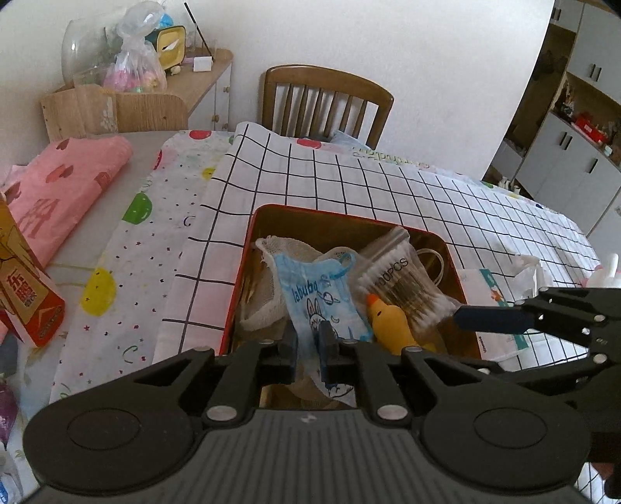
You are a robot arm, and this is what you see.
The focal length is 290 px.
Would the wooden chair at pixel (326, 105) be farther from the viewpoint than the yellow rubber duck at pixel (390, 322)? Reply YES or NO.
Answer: YES
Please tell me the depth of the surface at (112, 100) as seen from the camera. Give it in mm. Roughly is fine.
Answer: 369
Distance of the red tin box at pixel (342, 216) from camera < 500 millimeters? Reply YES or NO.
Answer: YES
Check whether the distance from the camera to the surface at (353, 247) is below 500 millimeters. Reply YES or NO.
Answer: YES
